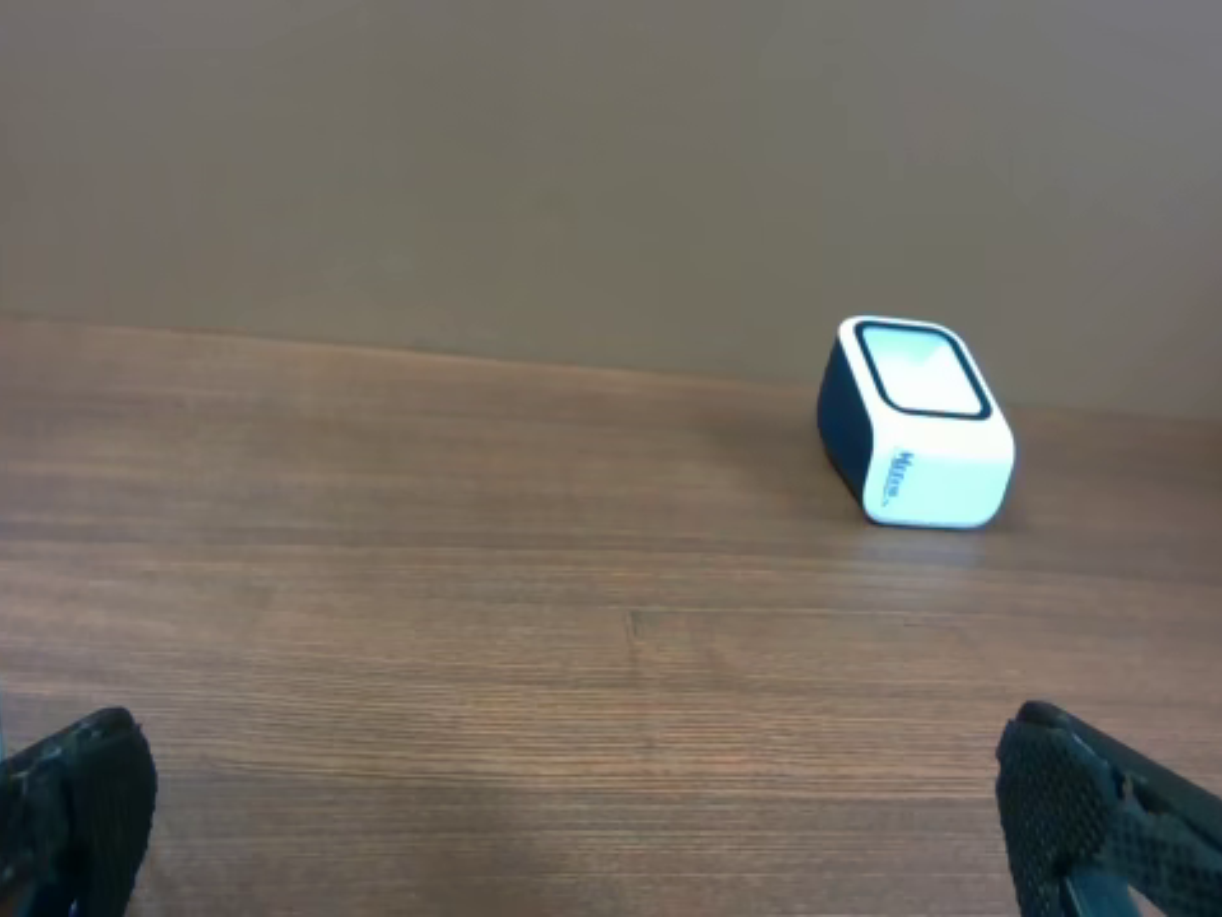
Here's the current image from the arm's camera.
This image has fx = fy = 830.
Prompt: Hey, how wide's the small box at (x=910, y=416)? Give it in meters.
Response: About 0.109 m

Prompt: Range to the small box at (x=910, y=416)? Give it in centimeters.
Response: About 46.7 cm

